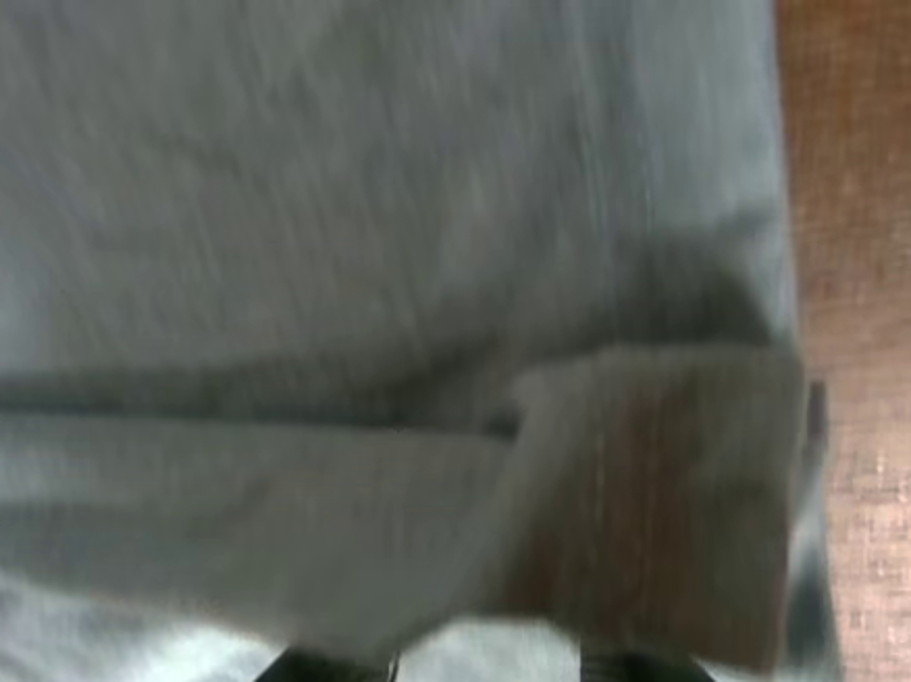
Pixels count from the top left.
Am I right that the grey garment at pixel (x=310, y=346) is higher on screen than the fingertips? yes
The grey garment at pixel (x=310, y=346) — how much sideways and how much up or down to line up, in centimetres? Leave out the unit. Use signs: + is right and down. (-2.4, -3.5)
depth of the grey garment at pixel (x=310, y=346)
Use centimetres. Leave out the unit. 9.5
